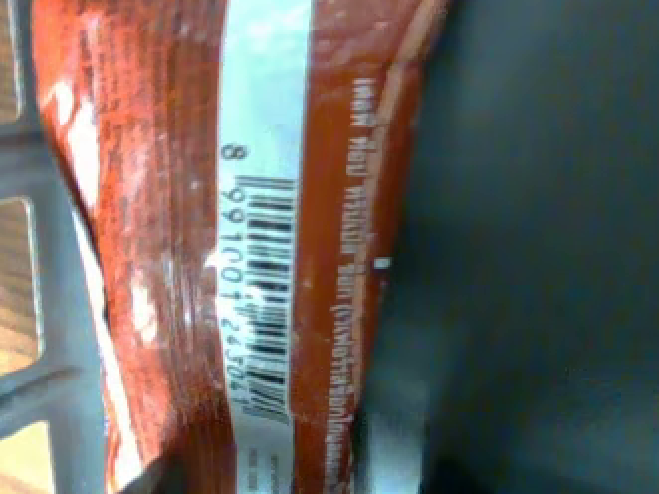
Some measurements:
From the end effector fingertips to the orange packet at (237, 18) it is 6.5 cm.
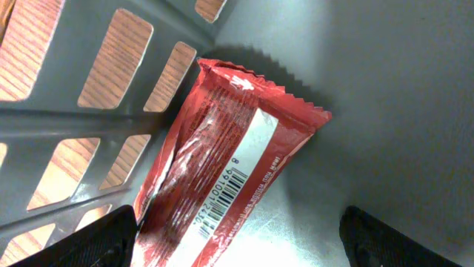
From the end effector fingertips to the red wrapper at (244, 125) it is 3.7 cm.
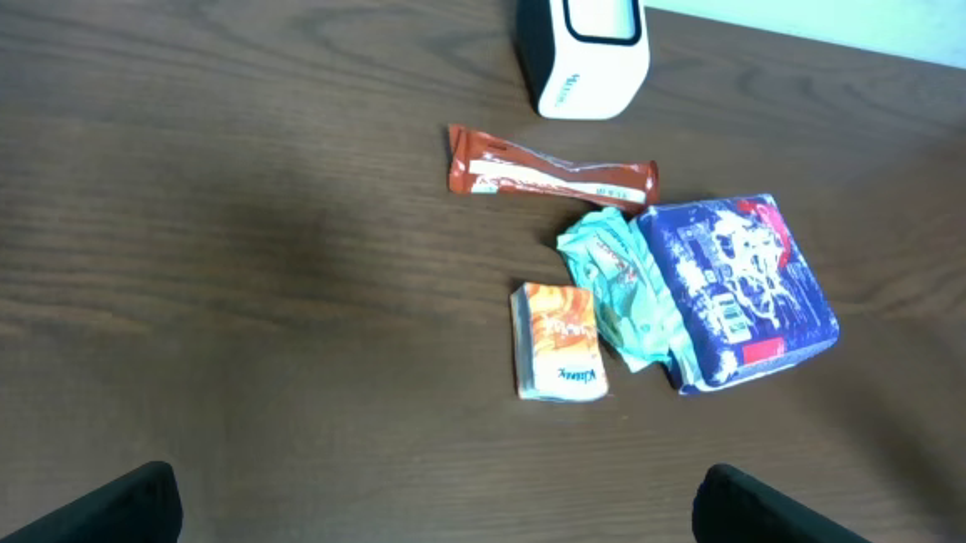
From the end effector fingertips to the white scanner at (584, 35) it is 40.4 cm.
